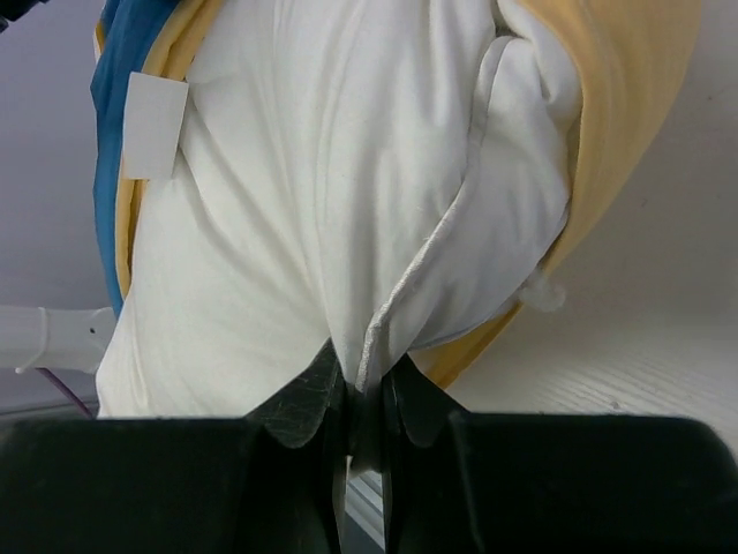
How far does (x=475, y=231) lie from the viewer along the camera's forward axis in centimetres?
13.2

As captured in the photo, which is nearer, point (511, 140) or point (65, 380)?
point (511, 140)

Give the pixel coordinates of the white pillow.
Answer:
(334, 173)

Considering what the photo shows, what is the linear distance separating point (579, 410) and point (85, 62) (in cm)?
78.0

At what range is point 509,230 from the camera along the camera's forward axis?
0.137 m

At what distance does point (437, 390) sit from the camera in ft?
0.303

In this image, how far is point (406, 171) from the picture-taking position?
13.5 centimetres

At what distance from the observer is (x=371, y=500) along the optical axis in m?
0.438

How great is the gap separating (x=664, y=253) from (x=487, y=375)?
0.150 m

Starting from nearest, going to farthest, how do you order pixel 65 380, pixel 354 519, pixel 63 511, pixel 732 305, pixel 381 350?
1. pixel 63 511
2. pixel 381 350
3. pixel 732 305
4. pixel 354 519
5. pixel 65 380

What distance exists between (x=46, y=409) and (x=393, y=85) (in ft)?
2.643

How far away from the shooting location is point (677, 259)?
26.6cm

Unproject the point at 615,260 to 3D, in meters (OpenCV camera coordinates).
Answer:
(0.160, -0.010, 0.290)

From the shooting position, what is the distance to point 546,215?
142mm

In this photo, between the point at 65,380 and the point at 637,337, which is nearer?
the point at 637,337

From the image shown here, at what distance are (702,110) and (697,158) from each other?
0.028 meters

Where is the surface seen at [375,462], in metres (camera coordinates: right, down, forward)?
(0.002, 0.047, 0.115)

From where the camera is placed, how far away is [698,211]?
0.259 m
